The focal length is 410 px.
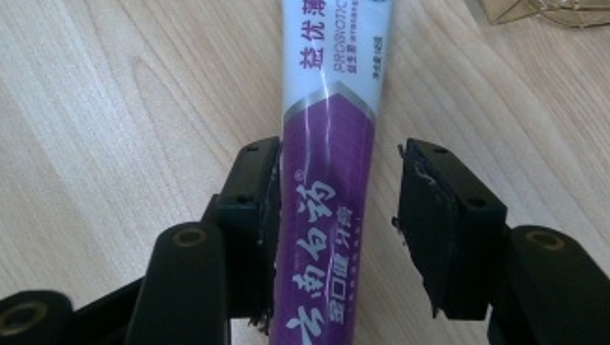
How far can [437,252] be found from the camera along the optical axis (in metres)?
0.082

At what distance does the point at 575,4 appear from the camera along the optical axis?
142mm

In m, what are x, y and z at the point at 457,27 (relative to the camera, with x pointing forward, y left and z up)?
(0.160, -0.061, 0.058)

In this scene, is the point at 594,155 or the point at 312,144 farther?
the point at 594,155

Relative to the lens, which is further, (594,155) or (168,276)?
(594,155)

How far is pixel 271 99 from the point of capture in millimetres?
156

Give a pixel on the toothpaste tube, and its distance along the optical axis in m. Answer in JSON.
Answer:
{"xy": [331, 118], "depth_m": 0.134}

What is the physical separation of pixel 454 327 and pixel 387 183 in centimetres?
6.2

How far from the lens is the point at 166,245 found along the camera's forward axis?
0.227 feet

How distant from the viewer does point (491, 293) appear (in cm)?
7.6

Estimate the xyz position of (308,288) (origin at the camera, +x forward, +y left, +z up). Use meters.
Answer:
(0.129, -0.001, -0.036)

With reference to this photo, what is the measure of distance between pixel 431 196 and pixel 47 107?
143mm

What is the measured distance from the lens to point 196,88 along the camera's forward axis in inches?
6.07

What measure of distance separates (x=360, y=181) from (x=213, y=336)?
92mm

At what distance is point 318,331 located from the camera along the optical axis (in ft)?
0.424

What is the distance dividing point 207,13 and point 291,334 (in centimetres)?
12.0

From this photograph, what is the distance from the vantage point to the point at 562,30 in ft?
0.531

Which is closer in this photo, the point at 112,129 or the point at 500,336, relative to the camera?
the point at 500,336
